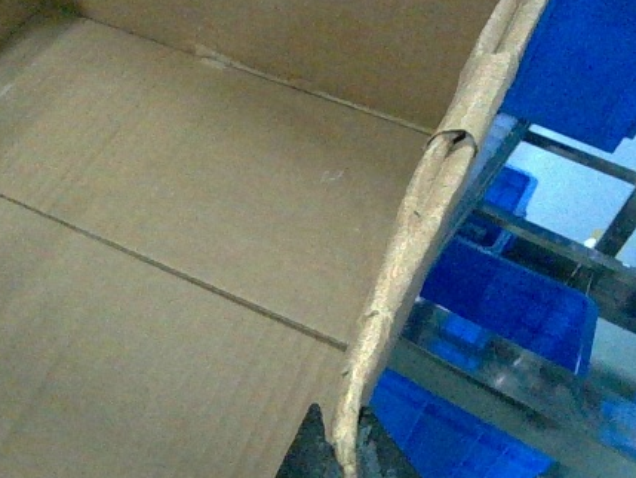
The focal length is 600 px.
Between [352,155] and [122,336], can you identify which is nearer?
[122,336]

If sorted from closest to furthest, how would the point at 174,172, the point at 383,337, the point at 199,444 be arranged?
1. the point at 383,337
2. the point at 199,444
3. the point at 174,172

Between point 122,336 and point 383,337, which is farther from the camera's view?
point 122,336

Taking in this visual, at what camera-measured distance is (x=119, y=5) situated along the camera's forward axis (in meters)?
0.390

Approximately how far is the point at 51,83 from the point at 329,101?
0.578 ft

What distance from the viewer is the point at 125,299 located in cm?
29.5

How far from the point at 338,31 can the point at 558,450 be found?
0.282 meters

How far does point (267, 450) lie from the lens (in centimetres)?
25.7

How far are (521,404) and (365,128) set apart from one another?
0.191 meters

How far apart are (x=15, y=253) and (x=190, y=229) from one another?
9.3 cm

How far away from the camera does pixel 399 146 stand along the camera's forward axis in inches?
14.22

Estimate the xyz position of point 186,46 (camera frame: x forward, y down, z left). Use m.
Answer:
(0.396, -0.125, 0.087)

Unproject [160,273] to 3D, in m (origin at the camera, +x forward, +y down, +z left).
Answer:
(0.304, 0.018, 0.082)

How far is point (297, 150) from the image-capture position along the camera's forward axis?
0.356 m

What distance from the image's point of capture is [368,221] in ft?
1.083

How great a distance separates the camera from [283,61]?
37.2 centimetres

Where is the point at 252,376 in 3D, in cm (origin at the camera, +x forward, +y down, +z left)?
(27.6, 6.5, 3.1)

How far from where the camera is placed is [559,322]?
87.2 cm

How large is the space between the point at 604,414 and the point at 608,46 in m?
0.421

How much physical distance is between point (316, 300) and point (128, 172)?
13.4cm

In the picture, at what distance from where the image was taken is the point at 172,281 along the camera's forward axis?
30.2 cm

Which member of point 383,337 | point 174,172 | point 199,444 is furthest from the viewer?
point 174,172
